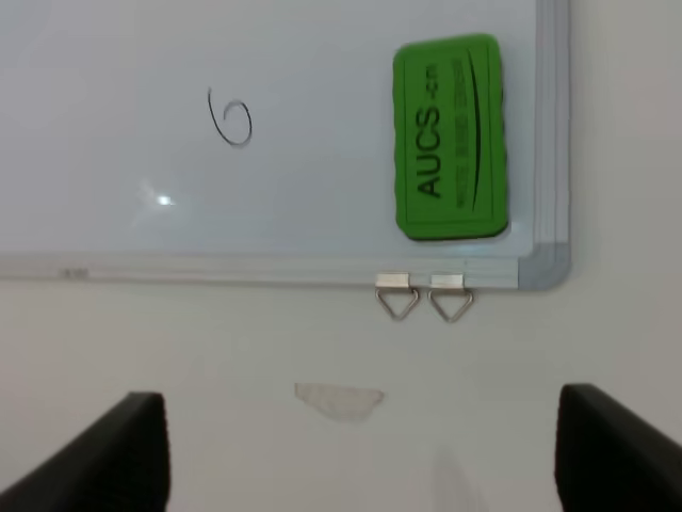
is the spot at pixel x=42, y=287 closer than 30 inches to the camera
Format: JSON
Answer:
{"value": true}
Work out how far the spot at pixel x=179, y=284 is from the camera's viewpoint. Give it in inches. Roughly is fine. Format: JSON
Answer:
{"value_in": 16}
I'm trying to figure out if the spot at pixel x=258, y=389 or the spot at pixel x=136, y=481 is closer to the camera. Which? Format: JSON
Answer:
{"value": "spot at pixel x=136, y=481"}
the camera and the spot at pixel x=593, y=158 less than 26 inches apart? Format: JSON
Answer:
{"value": true}
camera to the spot at pixel x=423, y=149 distance pls
Give it in inches. Roughly is fine. Format: JSON
Answer:
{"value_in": 14}
If I'm looking through this camera, how far away is the spot at pixel x=577, y=200, in inches? Roughly is fine. Format: JSON
Answer:
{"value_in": 14}
